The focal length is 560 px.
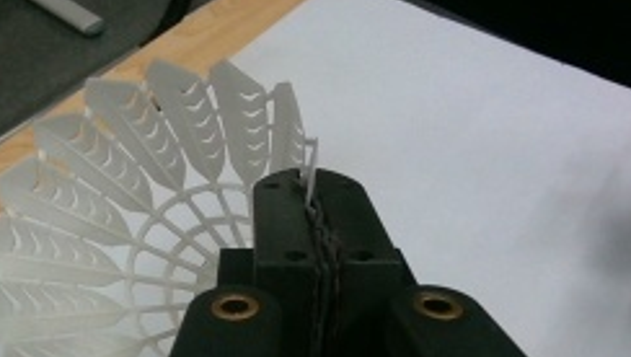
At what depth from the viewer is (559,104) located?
20.56 inches

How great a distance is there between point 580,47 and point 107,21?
1.254m

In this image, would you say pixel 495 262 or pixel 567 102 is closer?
pixel 495 262

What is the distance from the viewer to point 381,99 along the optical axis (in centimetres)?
50.7

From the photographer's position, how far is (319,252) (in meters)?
0.088

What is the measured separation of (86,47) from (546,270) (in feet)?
4.817

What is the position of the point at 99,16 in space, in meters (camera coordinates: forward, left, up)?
(1.653, 0.656, 0.492)

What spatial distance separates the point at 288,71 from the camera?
522 mm

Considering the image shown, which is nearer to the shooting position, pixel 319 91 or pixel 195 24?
pixel 319 91

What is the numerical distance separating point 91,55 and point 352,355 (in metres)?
1.619

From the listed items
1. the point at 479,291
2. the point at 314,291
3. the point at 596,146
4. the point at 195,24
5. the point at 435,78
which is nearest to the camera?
the point at 314,291

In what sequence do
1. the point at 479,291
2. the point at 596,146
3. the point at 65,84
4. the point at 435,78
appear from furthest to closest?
1. the point at 65,84
2. the point at 435,78
3. the point at 596,146
4. the point at 479,291

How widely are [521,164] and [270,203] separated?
40.4 centimetres

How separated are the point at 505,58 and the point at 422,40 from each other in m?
0.078

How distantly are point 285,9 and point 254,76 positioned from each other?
14.5 centimetres

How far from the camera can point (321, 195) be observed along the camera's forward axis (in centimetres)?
10.7

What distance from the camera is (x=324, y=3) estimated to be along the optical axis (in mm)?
601

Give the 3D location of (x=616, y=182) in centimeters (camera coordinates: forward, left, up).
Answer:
(46.6, -23.3, -0.4)

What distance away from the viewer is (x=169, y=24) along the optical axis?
1555 millimetres

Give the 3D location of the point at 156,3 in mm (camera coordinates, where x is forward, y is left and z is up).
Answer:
(1723, 498, 546)

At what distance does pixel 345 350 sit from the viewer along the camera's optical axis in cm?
8.3

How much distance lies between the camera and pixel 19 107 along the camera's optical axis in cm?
136.8

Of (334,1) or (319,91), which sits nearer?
(319,91)
